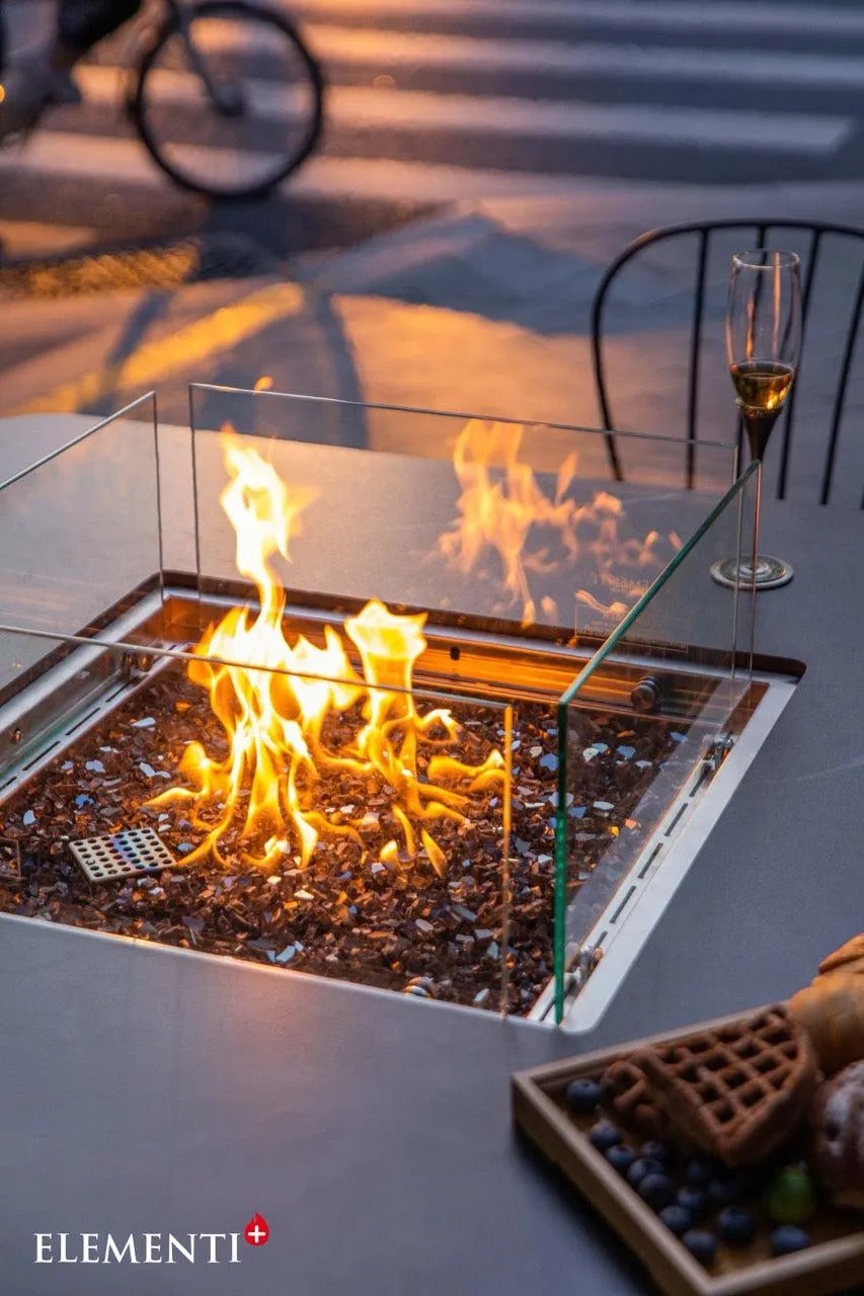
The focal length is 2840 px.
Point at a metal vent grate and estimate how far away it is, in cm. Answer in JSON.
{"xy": [123, 855], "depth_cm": 164.6}
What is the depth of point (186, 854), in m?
1.613
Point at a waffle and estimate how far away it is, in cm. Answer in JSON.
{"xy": [734, 1085], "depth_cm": 139.3}
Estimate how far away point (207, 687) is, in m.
1.600
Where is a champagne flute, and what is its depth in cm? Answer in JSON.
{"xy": [761, 378], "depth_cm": 195.1}
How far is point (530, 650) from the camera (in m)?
1.989
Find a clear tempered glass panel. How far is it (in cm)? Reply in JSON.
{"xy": [647, 725], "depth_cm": 167.3}
